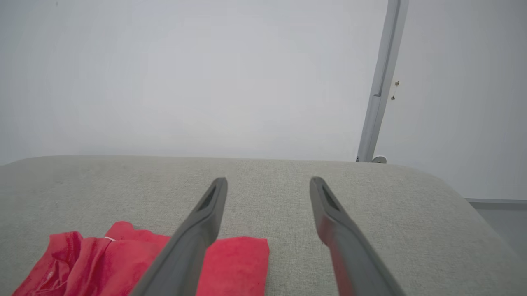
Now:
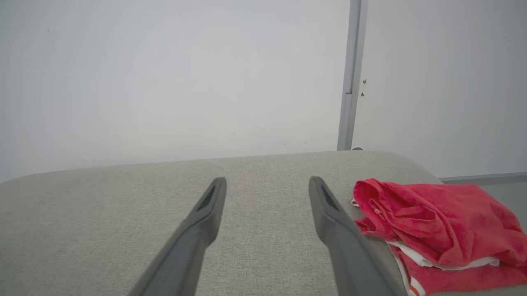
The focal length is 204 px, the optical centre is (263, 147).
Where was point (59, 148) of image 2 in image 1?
[65, 131]
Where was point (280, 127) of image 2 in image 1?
[295, 127]
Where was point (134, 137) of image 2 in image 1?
[139, 126]
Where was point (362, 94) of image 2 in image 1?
[392, 98]
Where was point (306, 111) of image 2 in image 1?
[325, 112]
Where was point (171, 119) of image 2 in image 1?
[178, 110]
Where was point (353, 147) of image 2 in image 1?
[375, 156]
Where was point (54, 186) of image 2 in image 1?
[50, 174]
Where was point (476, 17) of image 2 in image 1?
out of view
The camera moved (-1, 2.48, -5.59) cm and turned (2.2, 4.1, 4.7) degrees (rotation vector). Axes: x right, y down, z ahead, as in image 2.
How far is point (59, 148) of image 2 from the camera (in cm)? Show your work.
Same point in image 1: (65, 131)
Lens distortion: too large to triangulate
Estimated depth ≈ 64.0 cm
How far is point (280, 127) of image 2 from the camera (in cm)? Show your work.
Same point in image 1: (295, 127)
Lens distortion: small
Corrected for the turn = (295, 127) rotated by (-2.2, -4.1, -4.7) degrees = (279, 133)
Shift in y = 133 − 127 = 6 px, too small to triangulate
Estimated depth ≈ 62.8 cm
